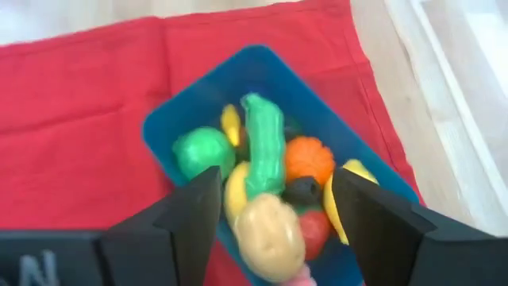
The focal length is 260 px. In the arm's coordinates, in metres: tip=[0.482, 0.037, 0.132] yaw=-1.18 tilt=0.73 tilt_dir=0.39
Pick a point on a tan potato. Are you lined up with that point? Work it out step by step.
Tan potato: at (267, 230)
Spot straight below the gripper: (268, 206)
Offset right in the picture ≈ -0.001 m
Offset up in the picture ≈ -0.016 m
Picture right, in the arm's axes = (cos(yaw), sin(yaw)) = (cos(-1.18), sin(-1.18)) = (0.381, -0.925)
Picture up, in the arm's axes = (-sin(yaw), cos(yaw)) = (0.925, 0.381)
Move = offset right * picture right + offset up * picture up = -0.001 * (0.381, -0.925) + (-0.016) * (0.925, 0.381) = (-0.015, -0.005) m
New position = tip + move = (0.482, 0.037) + (-0.015, -0.005) = (0.467, 0.032) m
Distance to move = sqrt((-0.015)^2 + (-0.005)^2) = 0.016 m
Lined up (within 0.02 m)? 0.016 < 0.02, so yes
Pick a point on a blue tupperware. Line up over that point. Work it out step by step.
Blue tupperware: at (255, 71)
Spot straight below the gripper: (268, 206)
Offset right in the picture ≈ -0.008 m
Offset up in the picture ≈ 0.120 m
Picture right, in the arm's axes = (cos(yaw), sin(yaw)) = (cos(-1.18), sin(-1.18)) = (0.381, -0.925)
Picture up, in the arm's axes = (-sin(yaw), cos(yaw)) = (0.925, 0.381)
Move = offset right * picture right + offset up * picture up = -0.008 * (0.381, -0.925) + 0.120 * (0.925, 0.381) = (0.108, 0.053) m
New position = tip + move = (0.482, 0.037) + (0.108, 0.053) = (0.590, 0.090) m
Distance to move = sqrt(0.108^2 + 0.053^2) = 0.120 m
Lined up before moving (within 0.02 m)? 0.120 >= 0.02, so no
